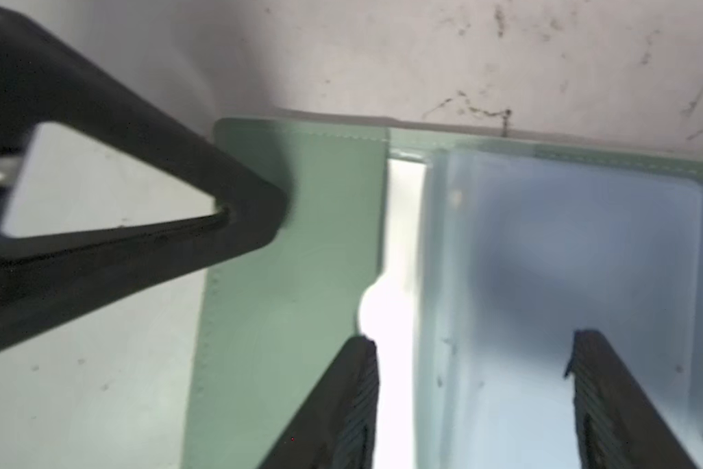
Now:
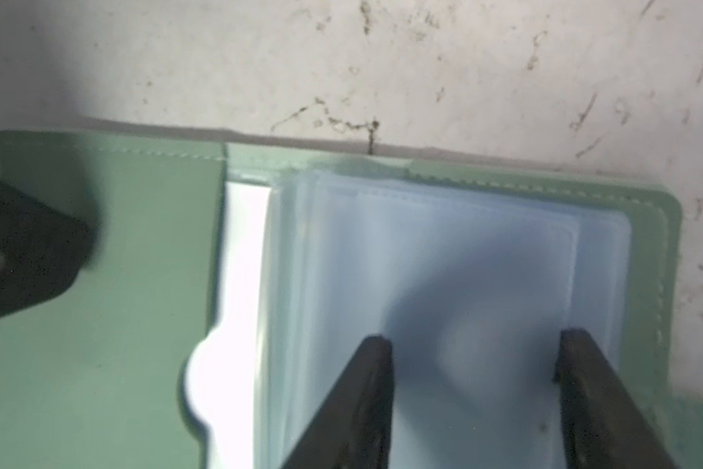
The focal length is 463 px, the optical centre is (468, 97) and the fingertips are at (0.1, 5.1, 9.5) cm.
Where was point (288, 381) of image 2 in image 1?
[442, 321]
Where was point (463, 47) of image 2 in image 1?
[584, 46]
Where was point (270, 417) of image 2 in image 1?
[426, 350]
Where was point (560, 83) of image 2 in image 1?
[671, 75]
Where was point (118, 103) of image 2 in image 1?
[304, 97]
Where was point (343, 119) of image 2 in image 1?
[481, 108]
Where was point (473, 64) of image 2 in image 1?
[592, 60]
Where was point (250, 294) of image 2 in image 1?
[408, 250]
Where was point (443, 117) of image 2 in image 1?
[567, 106]
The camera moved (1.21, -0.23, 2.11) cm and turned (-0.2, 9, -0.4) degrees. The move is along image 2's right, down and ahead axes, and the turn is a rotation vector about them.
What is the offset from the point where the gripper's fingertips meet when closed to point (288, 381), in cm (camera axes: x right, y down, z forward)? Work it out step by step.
In image 1: (442, 321)
Lens distortion: small
Without the rotation = (442, 321) rotated by (0.2, -9, 0.4) degrees = (366, 323)
Parallax in x = 366 − 288 = 78 px
Pixels from centre = 366 − 468 = -102 px
Depth = (focal length × move right − pixels from centre × move ahead) / parallax = (463 × 1.21 − (-102) × 2.11) / 78 = (560.23 − (-215.22)) / 78 = 775.45 / 78 = 9.9 cm
Right of the camera ≈ -3.9 cm
Down from the camera ≈ 5.7 cm
From the fingertips = (right, down, depth) − fingertips = (-3.9, 5.7, 9.9) − (0.1, 5.1, 9.5) = (-4.0, 0.6, 0.4) cm
If I closed now, would that point be between the fingertips? maybe
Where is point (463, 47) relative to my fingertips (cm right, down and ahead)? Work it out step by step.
In image 1: (584, 46)
Lens distortion: small
Without the rotation = (584, 46) rotated by (0.2, -9, 0.4) degrees = (509, 46)
Parallax in x = 509 − 463 = 46 px
Pixels from centre = 509 − 468 = 41 px
Depth = (focal length × move right − pixels from centre × move ahead) / parallax = (463 × 1.21 − 41 × 2.11) / 46 = (560.23 − 86.51) / 46 = 473.72 / 46 = 10.3 cm
Right of the camera = (x − centre x) × depth / focal length = (463 − 468) × 10.3 / 463 = -0.1 cm
Down from the camera = (y − centre y) × depth / focal length = (47 − 97) × 10.3 / 463 = -1.1 cm
From the fingertips = (right, down, depth) − fingertips = (-0.1, -1.1, 10.3) − (0.1, 5.1, 9.5) = (-0.2, -6.2, 0.8) cm
If I closed now, would that point be between the fingertips? no
